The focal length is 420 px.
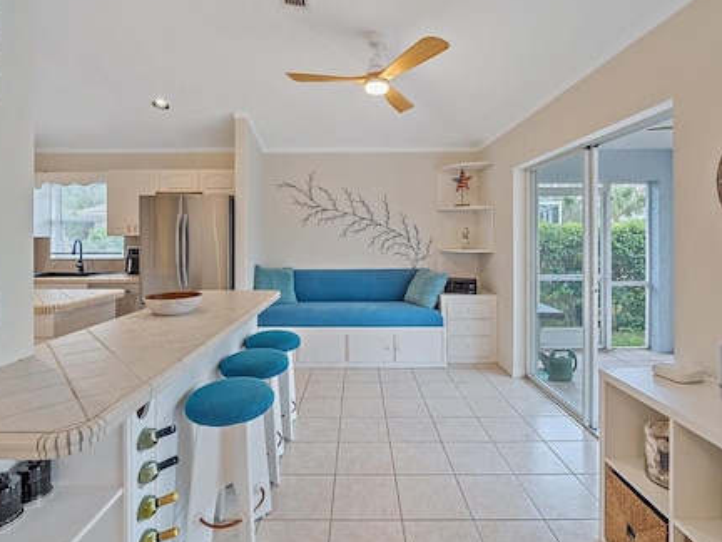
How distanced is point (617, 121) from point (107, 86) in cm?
432

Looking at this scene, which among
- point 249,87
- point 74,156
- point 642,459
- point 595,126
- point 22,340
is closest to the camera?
point 22,340

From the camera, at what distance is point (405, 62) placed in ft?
8.13

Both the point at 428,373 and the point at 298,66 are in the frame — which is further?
the point at 428,373

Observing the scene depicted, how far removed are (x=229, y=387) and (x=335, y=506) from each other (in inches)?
35.3

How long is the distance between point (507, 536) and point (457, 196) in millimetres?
3897

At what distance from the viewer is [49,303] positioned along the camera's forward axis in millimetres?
2312

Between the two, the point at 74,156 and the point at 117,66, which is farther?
the point at 74,156

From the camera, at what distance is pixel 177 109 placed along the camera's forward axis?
4311 millimetres

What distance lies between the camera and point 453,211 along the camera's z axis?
523 centimetres

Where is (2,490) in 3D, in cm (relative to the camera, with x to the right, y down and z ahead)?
(-97, 59, 117)

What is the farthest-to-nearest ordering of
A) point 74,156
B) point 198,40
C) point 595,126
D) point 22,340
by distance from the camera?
point 74,156 → point 198,40 → point 595,126 → point 22,340

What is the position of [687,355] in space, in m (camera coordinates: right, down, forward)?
(1.48, 0.38, 1.92)

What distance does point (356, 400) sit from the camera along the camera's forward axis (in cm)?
364

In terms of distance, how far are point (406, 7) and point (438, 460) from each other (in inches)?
109

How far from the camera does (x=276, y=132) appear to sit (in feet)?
15.6

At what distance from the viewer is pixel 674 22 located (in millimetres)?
1884

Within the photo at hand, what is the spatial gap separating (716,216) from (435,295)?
10.1ft

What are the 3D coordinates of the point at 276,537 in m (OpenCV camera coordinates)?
(-0.39, 1.22, 2.00)

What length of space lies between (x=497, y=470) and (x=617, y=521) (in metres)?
0.77

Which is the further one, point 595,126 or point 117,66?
point 117,66

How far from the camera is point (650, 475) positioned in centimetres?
172

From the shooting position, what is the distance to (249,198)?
4.44 metres
